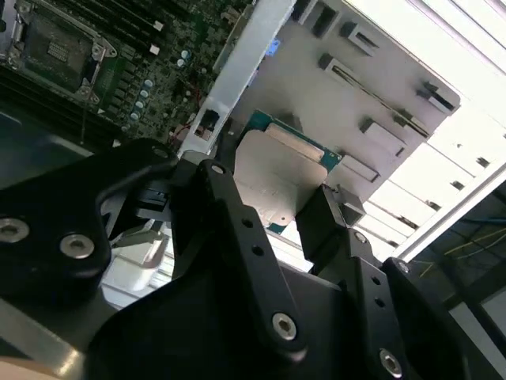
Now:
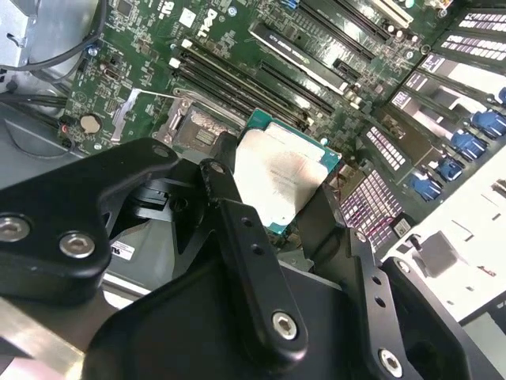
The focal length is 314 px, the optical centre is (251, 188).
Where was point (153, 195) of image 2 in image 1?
moved
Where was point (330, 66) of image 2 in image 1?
out of view
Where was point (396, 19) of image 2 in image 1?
out of view
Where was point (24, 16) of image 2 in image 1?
out of view
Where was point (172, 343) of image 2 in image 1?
on the gripper
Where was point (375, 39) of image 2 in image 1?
out of view
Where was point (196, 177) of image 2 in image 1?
on the gripper
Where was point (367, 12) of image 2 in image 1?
out of view
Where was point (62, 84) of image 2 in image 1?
out of view
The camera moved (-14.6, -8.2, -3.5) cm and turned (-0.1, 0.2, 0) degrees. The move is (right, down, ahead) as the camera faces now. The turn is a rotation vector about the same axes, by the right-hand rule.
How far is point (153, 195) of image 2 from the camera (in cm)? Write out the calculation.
Same point in image 1: it moved, so can't triangulate
Estimated depth ≈ 10.2 cm
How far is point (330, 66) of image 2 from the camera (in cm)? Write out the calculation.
Same point in image 1: out of view, so can't triangulate
Estimated depth ≈ 30.8 cm
